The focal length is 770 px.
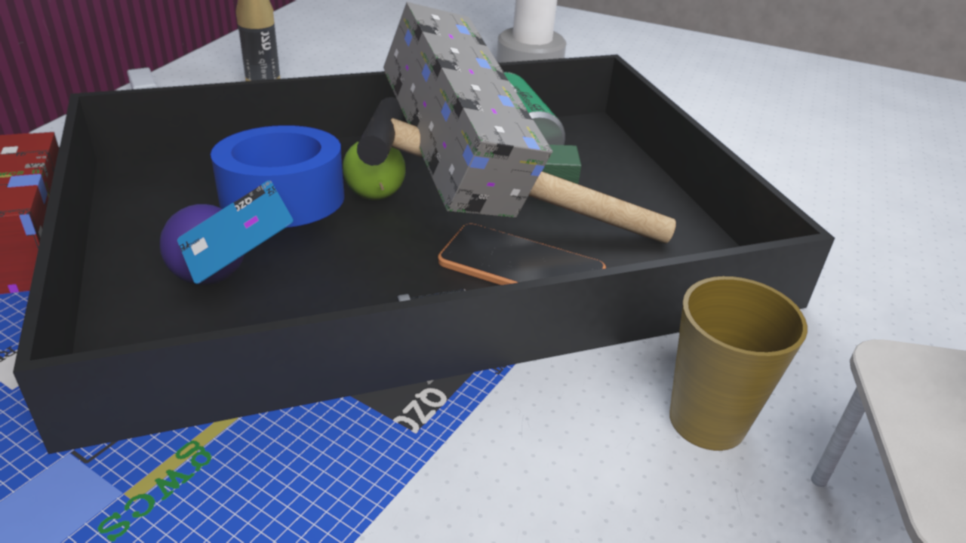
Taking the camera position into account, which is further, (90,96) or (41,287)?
(90,96)

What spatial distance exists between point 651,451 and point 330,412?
227mm

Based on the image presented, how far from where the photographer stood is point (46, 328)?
511mm

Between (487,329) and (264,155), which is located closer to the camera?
(487,329)

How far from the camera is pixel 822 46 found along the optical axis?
117.37 inches

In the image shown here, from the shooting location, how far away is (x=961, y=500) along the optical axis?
0.37 m

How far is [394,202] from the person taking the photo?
0.76 m

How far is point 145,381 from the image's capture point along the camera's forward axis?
49.1cm

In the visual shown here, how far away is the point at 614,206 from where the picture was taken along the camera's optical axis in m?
0.71

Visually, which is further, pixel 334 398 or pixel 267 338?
pixel 334 398

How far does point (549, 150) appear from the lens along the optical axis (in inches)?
24.50

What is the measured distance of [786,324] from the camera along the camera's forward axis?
1.681 feet

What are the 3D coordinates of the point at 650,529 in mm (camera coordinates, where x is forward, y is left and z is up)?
(483, -106, -163)

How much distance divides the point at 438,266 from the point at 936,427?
0.40 m

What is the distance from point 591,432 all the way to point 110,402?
32.2cm

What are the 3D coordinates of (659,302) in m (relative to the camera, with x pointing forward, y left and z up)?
(0.605, -0.139, -0.025)

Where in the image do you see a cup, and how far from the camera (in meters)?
(724, 372), 0.483 meters

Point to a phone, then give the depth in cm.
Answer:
[509,257], 68.7 cm

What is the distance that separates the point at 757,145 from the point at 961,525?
0.63 metres
